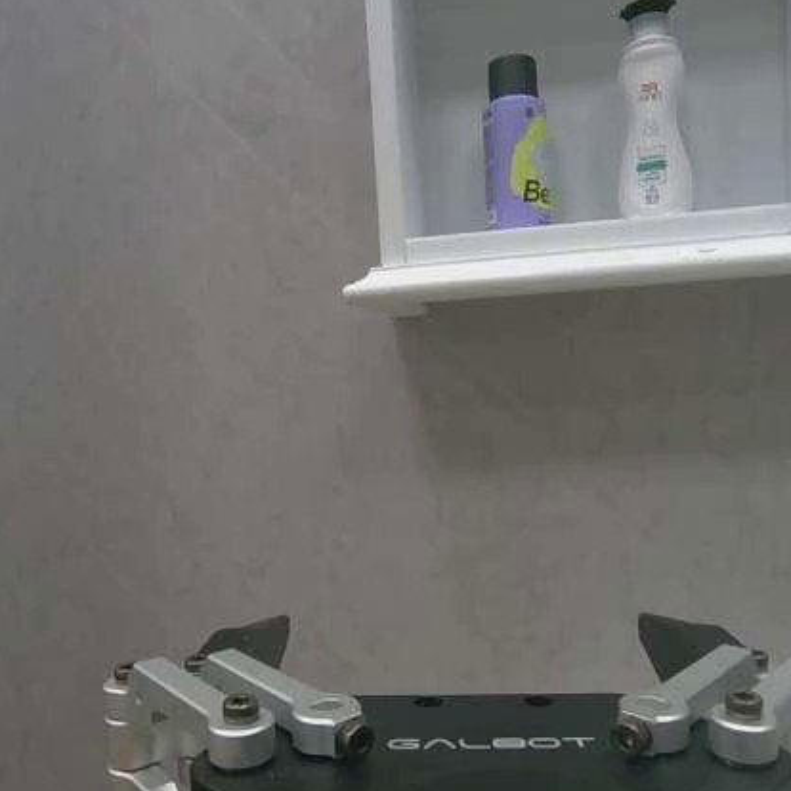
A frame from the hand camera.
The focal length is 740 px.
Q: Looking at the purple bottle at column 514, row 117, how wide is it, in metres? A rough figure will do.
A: 0.04 metres
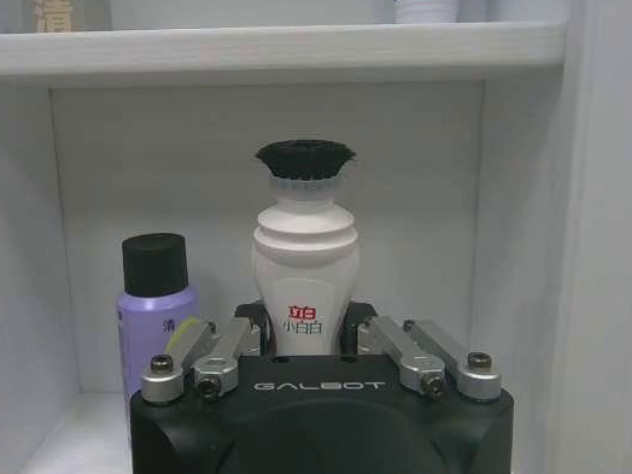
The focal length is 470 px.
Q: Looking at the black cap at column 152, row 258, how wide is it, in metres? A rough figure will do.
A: 0.03 metres
